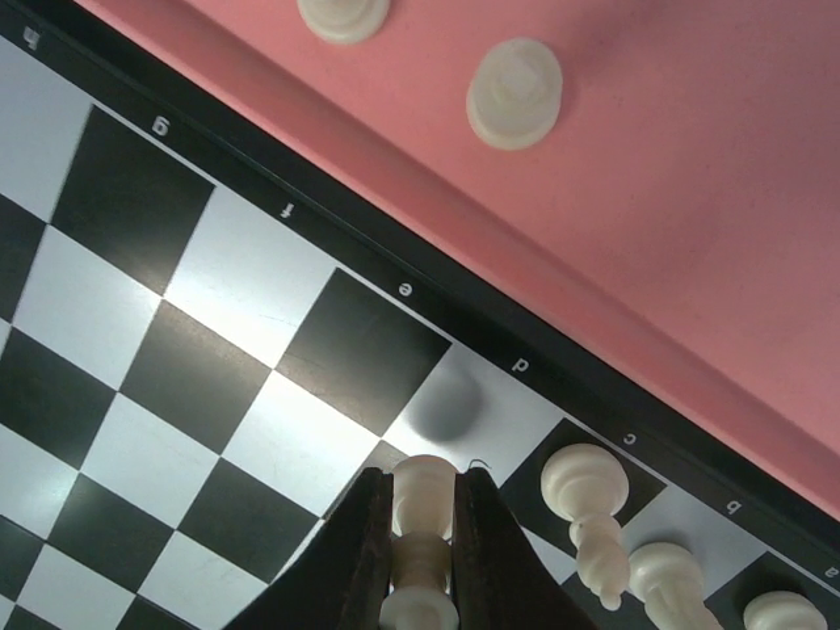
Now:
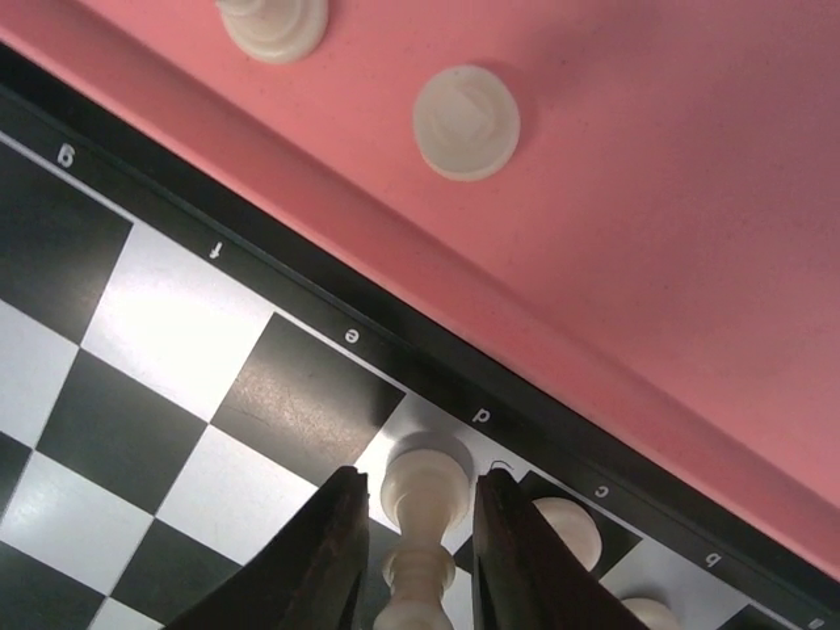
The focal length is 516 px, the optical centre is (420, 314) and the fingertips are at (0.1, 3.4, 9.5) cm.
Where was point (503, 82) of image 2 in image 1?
[554, 54]
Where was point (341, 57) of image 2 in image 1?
[400, 39]
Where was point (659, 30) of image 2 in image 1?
[690, 14]
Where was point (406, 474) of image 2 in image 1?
[451, 415]
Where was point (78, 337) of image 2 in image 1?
[161, 290]
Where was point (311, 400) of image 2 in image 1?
[367, 349]
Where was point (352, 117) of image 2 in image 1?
[408, 93]
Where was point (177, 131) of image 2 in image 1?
[257, 105]
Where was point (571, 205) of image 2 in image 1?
[605, 174]
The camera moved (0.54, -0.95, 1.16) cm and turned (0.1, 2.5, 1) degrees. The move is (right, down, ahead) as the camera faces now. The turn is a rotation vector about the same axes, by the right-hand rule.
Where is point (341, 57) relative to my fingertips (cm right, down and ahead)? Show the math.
In image 1: (400, 39)
Lens distortion: small
Corrected for the turn = (400, 39) rotated by (-0.1, -2.5, -1) degrees = (373, 40)
Parallax in x = 373 - 341 = 32 px
Pixels from centre = 373 - 420 = -47 px
Depth = (focal length * move right - pixels from centre * move ahead) / parallax = (516 * 0.54 - (-47) * 1.16) / 32 = (278.64 - (-54.52)) / 32 = 333.16 / 32 = 10.4 cm
Right of the camera = (x - centre x) * depth / focal length = (341 - 420) * 10.4 / 516 = -1.6 cm
Down from the camera = (y - centre y) * depth / focal length = (57 - 314) * 10.4 / 516 = -5.2 cm
Offset = (right, down, depth) - fingertips = (-1.6, -5.2, 10.4) - (0.1, 3.4, 9.5) = (-1.7, -8.6, 0.9) cm
Between the fingers? no
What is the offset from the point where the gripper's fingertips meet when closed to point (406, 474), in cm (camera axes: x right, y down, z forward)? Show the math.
In image 1: (451, 415)
Lens distortion: small
Corrected for the turn = (451, 415) rotated by (-0.1, -2.5, -1) degrees = (430, 415)
Parallax in y = 415 - 474 = -59 px
Pixels from centre = 415 - 314 = 101 px
Depth = (focal length * move down - pixels from centre * move ahead) / parallax = (516 * (-0.95) - 101 * 1.16) / (-59) = (-490.2 - 117.16) / (-59) = -607.36 / (-59) = 10.3 cm
Right of the camera = (x - centre x) * depth / focal length = (406 - 420) * 10.3 / 516 = -0.3 cm
Down from the camera = (y - centre y) * depth / focal length = (474 - 314) * 10.3 / 516 = 3.2 cm
Offset = (right, down, depth) - fingertips = (-0.3, 3.2, 10.3) - (0.1, 3.4, 9.5) = (-0.4, -0.2, 0.8) cm
Between the fingers? maybe
